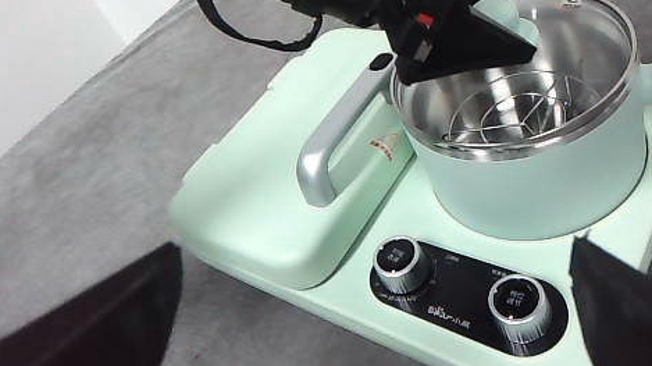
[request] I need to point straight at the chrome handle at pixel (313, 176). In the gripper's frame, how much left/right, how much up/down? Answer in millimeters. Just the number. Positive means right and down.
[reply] -44, 129
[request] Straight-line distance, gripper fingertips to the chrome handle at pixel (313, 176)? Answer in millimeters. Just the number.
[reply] 318
